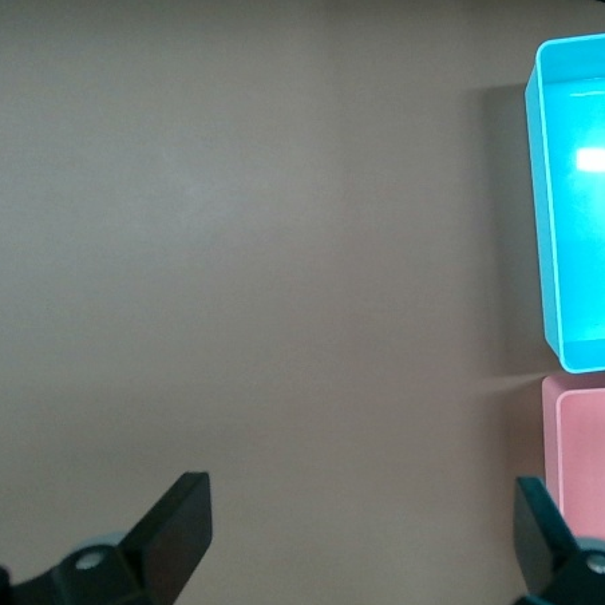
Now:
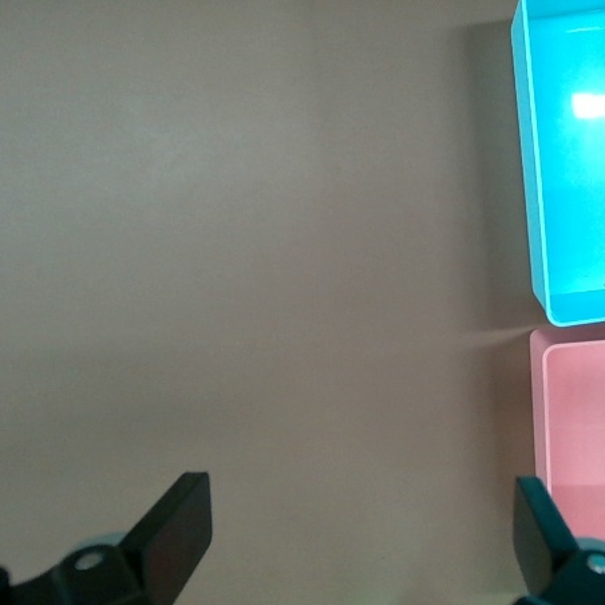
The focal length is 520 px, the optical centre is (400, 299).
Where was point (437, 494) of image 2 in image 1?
[447, 541]
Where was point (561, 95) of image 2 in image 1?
[572, 153]
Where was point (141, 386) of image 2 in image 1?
[157, 423]
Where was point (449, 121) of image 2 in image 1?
[465, 174]
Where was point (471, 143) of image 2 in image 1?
[487, 196]
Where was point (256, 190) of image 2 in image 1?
[280, 235]
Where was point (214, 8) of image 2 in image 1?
[249, 68]
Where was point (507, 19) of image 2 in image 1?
[522, 83]
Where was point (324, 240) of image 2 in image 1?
[343, 284]
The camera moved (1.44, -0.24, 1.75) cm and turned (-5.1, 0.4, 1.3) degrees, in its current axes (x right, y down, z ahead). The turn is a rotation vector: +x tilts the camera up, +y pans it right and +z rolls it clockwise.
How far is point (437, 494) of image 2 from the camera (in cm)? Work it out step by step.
In image 1: (447, 541)
Lens distortion: small
With the camera's turn undone = (447, 541) rotated by (5.1, -0.4, -1.3) degrees = (446, 486)
Parallax in x = 446 - 437 = 9 px, too small to triangulate
Depth ≈ 63.4 cm
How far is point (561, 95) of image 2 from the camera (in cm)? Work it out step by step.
In image 1: (572, 153)
Lens distortion: small
With the camera's turn undone = (572, 153) rotated by (5.1, -0.4, -1.3) degrees = (569, 98)
Parallax in x = 569 - 561 = 8 px, too small to triangulate
Depth ≈ 55.4 cm
